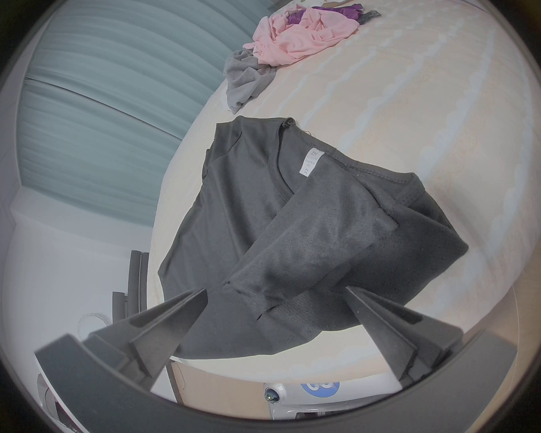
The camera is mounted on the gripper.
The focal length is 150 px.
camera to the surface at (232, 322) distance pls
Answer in cm. Just the number. 16.3
For this image, determine the depth of the surface at (278, 192). Answer in cm. Just the number. 16.9
The surface at (393, 117): less than 30 cm from camera? Yes.
From the camera, how far is the surface at (261, 228)? Answer in cm. Just the number. 17.4
